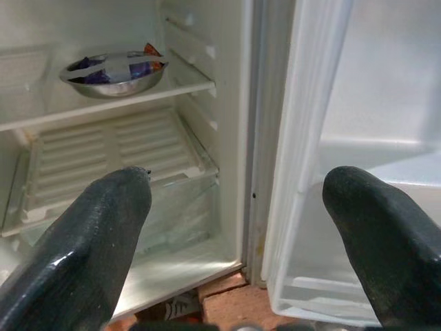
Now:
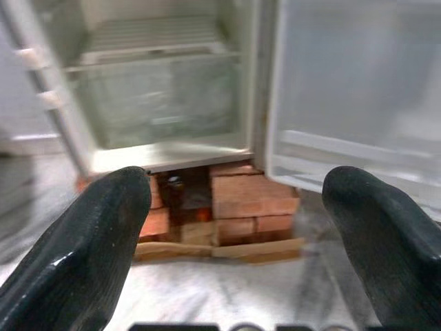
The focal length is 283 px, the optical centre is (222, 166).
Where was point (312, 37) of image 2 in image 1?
[325, 207]
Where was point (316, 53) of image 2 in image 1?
[329, 217]
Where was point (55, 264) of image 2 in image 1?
on the gripper
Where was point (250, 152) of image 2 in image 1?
[240, 262]
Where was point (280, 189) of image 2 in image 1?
hidden
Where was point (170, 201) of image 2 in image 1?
[152, 319]
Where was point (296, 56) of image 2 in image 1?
[307, 222]
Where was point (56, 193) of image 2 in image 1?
out of view
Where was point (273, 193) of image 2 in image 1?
hidden
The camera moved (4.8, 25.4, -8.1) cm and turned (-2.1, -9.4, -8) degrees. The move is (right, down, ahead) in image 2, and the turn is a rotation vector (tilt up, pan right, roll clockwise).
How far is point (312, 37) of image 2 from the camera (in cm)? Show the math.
In image 1: (325, 207)
Lens distortion: small
Without the rotation = (325, 207) rotated by (2.1, 9.4, 8) degrees = (374, 217)
Shift in y = 217 − 37 = 180 px
Pixels from centre = 217 − 166 = 51 px
Depth = (focal length × move down − pixels from centre × move ahead) / shift = (283 × 25.4 − 51 × (-8.1)) / 180 = (7188.2 − (-413.1)) / 180 = 7601.3 / 180 = 42.2 cm
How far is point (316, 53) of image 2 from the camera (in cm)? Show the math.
In image 1: (329, 217)
Lens distortion: small
Without the rotation = (329, 217) rotated by (2.1, 9.4, 8) degrees = (377, 229)
Shift in y = 229 − 53 = 176 px
Pixels from centre = 229 − 166 = 63 px
Depth = (focal length × move down − pixels from centre × move ahead) / shift = (283 × 25.4 − 63 × (-8.1)) / 176 = (7188.2 − (-510.3)) / 176 = 7698.5 / 176 = 43.7 cm
